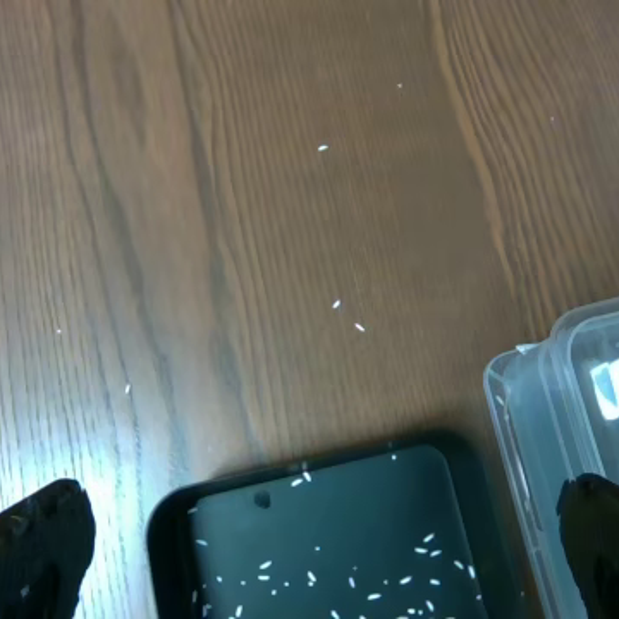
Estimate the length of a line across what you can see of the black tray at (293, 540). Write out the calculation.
Actual size ≈ 20.7 cm
Opposite edges: (148, 526), (499, 526)
Size in the image = 499 - 148 = 351 px
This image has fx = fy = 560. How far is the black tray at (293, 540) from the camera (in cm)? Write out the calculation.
Depth = focal length * actual size / size in the image = 560 * 20.7 / 351 = 33.0 cm
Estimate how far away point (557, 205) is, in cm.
38.9
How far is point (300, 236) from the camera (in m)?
0.370
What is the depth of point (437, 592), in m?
0.327
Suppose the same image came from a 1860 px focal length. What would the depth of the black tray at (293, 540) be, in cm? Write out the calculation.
Depth = focal length * actual size / size in the image = 1860 * 20.7 / 351 = 109.7 cm
